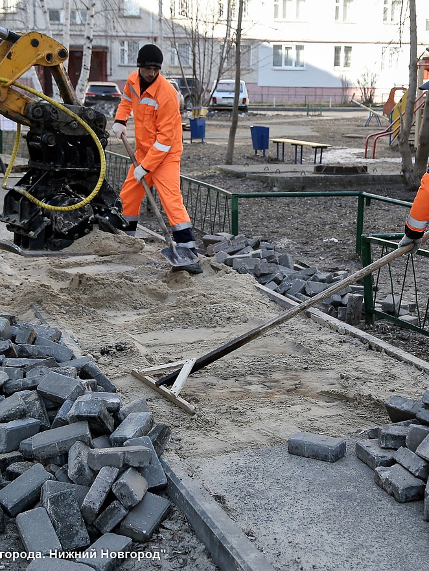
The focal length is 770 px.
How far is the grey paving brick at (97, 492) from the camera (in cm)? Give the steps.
Edge pixels: (114, 467), (85, 522)
Actual span ≈ 26.0 cm
Apparent span = √((114 − 85)² + (522 − 467)²) = 62 px
Depth = focal length × actual span ÷ apparent span = 770 × 26.0 ÷ 62 = 322.9 cm
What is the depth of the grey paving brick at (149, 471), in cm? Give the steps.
Edge pixels: (133, 438), (163, 489)
Actual span ≈ 26.5 cm
Apparent span = √((163 − 133)² + (489 − 438)²) = 59 px
Depth = focal length × actual span ÷ apparent span = 770 × 26.5 ÷ 59 = 345.8 cm
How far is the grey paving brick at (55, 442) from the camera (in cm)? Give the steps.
Edge pixels: (20, 452), (90, 431)
Actual span ≈ 33.8 cm
Apparent span = √((90 − 20)² + (452 − 431)²) = 73 px
Depth = focal length × actual span ÷ apparent span = 770 × 33.8 ÷ 73 = 356.5 cm
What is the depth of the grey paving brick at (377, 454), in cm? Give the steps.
Edge pixels: (355, 451), (394, 451)
Actual span ≈ 18.4 cm
Apparent span = 394 − 355 = 39 px
Depth = focal length × actual span ÷ apparent span = 770 × 18.4 ÷ 39 = 363.3 cm
